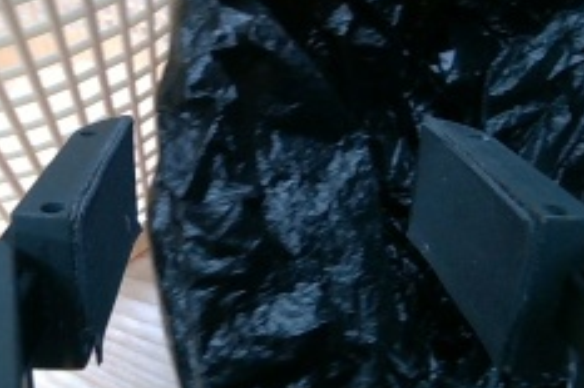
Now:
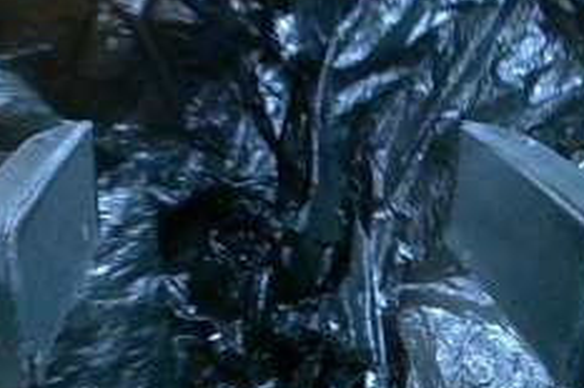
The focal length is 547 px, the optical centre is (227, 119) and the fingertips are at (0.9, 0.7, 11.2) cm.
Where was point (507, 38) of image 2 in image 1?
out of view
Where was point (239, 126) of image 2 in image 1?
[396, 147]
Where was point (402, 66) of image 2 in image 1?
[540, 100]
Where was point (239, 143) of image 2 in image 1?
[395, 163]
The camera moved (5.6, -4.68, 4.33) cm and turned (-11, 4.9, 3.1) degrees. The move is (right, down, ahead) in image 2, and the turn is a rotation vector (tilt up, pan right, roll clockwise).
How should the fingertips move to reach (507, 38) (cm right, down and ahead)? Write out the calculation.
Same point in image 1: out of view, so can't triangulate
Depth ~ 21.8 cm
Right of the camera ~ 11.3 cm
Down from the camera ~ -3.3 cm
From the fingertips = (right, down, depth) - fingertips = (11.3, -3.3, 21.8) - (0.9, 0.7, 11.2) = (10.4, -4.0, 10.6) cm
Between the fingers? no
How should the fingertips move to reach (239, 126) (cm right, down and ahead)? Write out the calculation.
Same point in image 1: (396, 147)
Lens distortion: small
Corrected for the turn = (396, 147) rotated by (11, -4.9, -3.1) degrees = (346, 34)
Disparity in x = 346 - 239 = 107 px
Pixels from centre = 346 - 227 = 119 px
Depth = (focal length * move right - pixels from centre * move ahead) / disparity = (547 * 5.6 - 119 * 4.33) / 107 = (3063.2 - 515.27) / 107 = 2547.93 / 107 = 23.8 cm
Right of the camera = (x - centre x) * depth / focal length = (239 - 227) * 23.8 / 547 = 0.5 cm
Down from the camera = (y - centre y) * depth / focal length = (126 - 119) * 23.8 / 547 = 0.3 cm
From the fingertips = (right, down, depth) - fingertips = (0.5, 0.3, 23.8) - (0.9, 0.7, 11.2) = (-0.4, -0.4, 12.6) cm
Between the fingers? no
